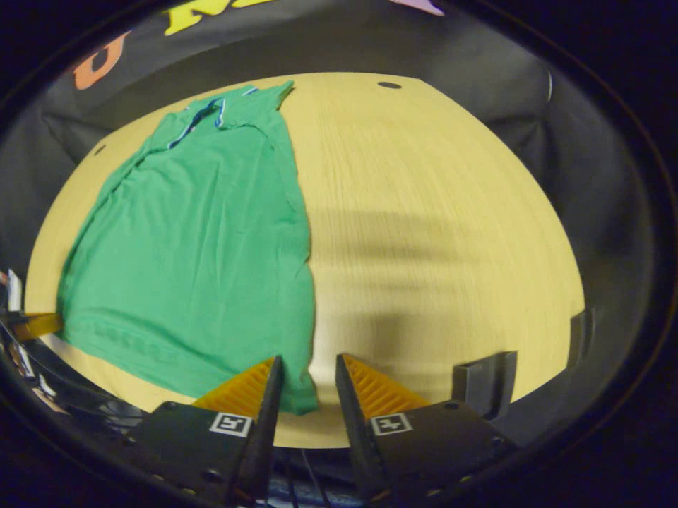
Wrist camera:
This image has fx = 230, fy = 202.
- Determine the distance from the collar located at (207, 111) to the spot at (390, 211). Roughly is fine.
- 40 centimetres
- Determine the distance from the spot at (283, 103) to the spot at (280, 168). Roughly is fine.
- 22 centimetres
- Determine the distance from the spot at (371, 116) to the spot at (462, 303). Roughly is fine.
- 30 centimetres
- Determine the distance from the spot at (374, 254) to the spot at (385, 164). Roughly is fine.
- 12 centimetres
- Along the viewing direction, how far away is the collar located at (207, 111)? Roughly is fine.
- 29 centimetres
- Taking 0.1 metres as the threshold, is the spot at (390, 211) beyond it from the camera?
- yes
